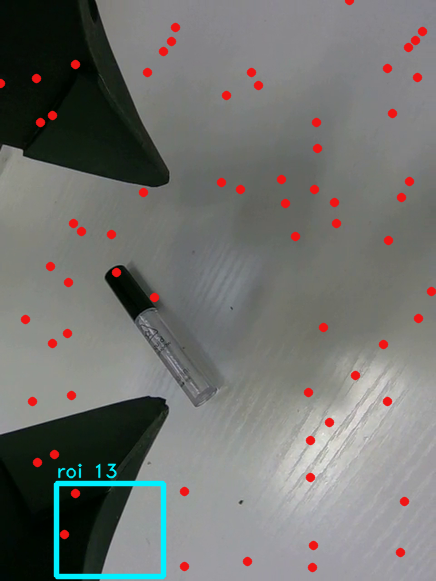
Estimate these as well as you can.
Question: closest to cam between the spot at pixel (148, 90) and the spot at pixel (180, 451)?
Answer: spot at pixel (180, 451)

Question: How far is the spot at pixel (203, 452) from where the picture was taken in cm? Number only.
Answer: 18.1

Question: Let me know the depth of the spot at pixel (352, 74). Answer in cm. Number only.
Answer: 16.3

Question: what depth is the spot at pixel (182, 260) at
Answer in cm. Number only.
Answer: 19.6

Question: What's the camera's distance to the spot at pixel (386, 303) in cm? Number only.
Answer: 15.0

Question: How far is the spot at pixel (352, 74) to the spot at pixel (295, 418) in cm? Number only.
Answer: 16.0

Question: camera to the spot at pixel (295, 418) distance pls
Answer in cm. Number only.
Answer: 16.3

